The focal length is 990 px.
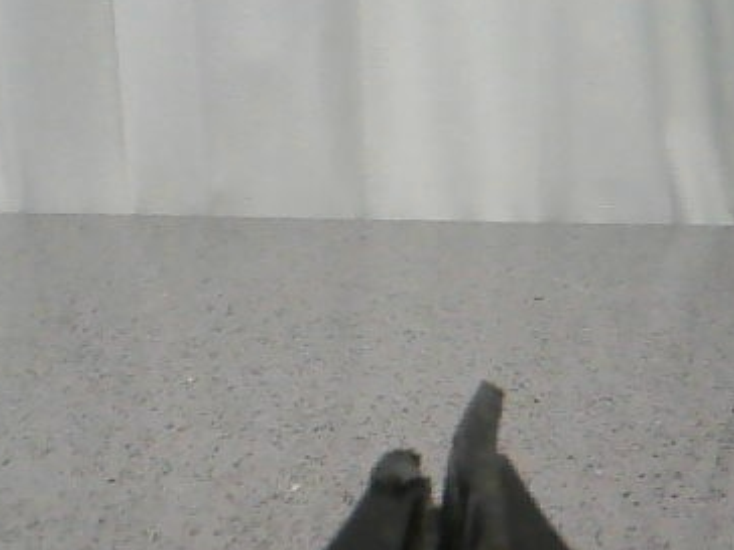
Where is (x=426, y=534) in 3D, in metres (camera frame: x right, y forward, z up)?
(0.007, 0.108, -0.029)

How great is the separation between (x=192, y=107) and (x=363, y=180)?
140mm

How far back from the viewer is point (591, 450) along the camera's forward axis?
0.426m

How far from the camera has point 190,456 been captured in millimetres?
428

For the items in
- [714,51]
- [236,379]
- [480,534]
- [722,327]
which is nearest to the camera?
[480,534]

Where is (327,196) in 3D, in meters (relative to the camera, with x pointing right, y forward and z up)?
(-0.031, 0.795, 0.063)

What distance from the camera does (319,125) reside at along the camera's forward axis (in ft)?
2.539

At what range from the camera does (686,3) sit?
72.8 cm

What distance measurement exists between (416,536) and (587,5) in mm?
689

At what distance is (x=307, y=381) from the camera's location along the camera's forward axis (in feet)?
1.646

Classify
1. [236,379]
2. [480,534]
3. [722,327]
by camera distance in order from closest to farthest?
[480,534] → [236,379] → [722,327]

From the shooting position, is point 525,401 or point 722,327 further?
point 722,327

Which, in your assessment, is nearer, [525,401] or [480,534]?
[480,534]

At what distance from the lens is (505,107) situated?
0.762m

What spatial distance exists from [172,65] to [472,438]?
681 mm

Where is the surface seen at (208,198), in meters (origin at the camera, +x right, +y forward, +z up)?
(-0.124, 0.799, 0.060)

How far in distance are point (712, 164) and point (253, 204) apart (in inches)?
14.47

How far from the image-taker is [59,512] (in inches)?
15.28

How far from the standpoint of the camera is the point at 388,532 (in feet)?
0.322

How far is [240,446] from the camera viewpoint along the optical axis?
43.7 centimetres

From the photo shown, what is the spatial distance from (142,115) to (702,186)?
0.442m

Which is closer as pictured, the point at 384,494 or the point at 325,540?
the point at 384,494

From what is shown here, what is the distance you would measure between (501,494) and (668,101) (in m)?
0.706
